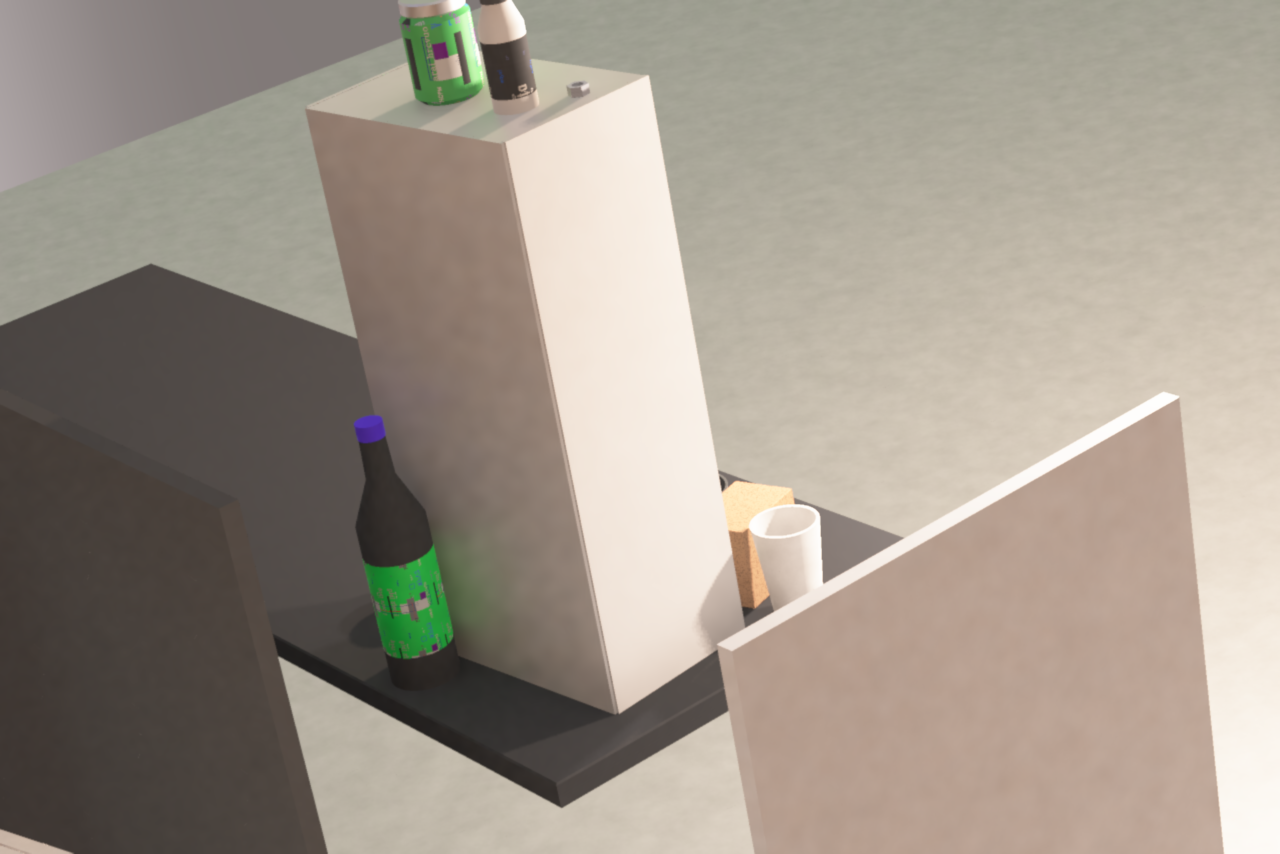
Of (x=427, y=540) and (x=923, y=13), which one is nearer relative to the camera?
(x=427, y=540)

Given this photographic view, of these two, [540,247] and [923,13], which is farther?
[923,13]

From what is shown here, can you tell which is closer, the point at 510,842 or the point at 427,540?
the point at 427,540

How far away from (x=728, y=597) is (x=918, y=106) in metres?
4.001

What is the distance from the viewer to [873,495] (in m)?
4.985

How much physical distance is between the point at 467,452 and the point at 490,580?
152 millimetres

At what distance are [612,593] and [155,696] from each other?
0.466m

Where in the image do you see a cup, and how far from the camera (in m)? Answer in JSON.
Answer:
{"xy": [788, 551], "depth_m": 2.969}

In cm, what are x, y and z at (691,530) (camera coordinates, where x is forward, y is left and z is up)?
(292.9, -5.3, -10.7)

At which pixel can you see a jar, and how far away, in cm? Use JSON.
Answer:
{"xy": [441, 50], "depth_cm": 275.7}

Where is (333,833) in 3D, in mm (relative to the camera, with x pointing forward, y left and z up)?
(4265, 461, -611)

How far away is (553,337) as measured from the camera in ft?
8.988

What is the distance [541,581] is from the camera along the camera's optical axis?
290.1 centimetres

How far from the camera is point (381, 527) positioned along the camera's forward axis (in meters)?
2.944

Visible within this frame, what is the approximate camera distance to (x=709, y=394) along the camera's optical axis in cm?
549.8

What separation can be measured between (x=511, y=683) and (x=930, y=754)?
1.818ft

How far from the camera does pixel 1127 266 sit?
5.723m

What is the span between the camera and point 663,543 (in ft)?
9.524

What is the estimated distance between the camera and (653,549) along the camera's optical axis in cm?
289.4
